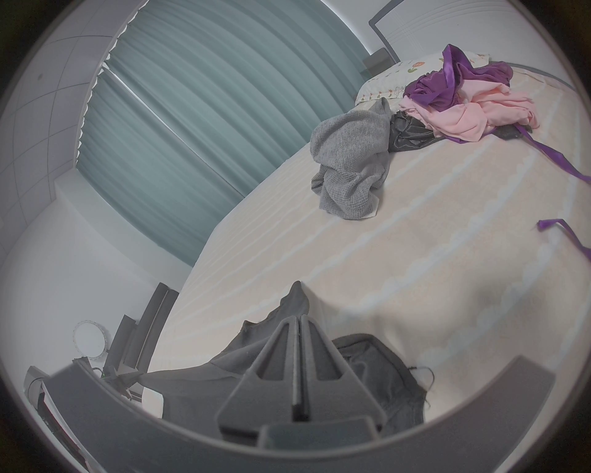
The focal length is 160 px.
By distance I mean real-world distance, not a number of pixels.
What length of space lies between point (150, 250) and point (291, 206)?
2.495 m

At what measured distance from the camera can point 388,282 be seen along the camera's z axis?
0.482 ft

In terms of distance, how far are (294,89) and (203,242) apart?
202.6cm

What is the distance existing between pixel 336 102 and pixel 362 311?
60.27 inches

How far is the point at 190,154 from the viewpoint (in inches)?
50.26

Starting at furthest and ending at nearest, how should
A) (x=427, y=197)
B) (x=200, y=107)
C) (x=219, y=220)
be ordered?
1. (x=219, y=220)
2. (x=200, y=107)
3. (x=427, y=197)

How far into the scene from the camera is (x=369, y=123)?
0.793 feet

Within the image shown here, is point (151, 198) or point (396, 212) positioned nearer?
point (396, 212)

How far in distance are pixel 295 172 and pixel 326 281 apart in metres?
0.558

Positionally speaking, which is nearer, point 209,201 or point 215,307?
point 215,307

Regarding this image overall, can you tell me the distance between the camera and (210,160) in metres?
1.319

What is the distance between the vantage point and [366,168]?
0.226 metres

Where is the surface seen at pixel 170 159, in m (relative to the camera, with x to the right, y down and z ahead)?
(-1.272, -0.785, 1.280)

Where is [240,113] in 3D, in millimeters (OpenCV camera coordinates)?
(-455, -1027, 1085)

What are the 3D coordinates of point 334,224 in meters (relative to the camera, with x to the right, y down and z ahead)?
(0.065, -0.021, 0.265)

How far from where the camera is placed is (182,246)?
203.4 cm

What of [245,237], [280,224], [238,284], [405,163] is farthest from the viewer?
[245,237]

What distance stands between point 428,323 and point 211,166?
5.674 ft

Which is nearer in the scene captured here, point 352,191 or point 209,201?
point 352,191

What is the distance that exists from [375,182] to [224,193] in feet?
5.277

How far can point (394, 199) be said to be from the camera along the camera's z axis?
0.207m

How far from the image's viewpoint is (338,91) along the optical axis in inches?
39.82

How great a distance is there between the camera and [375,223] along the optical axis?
20.6 centimetres
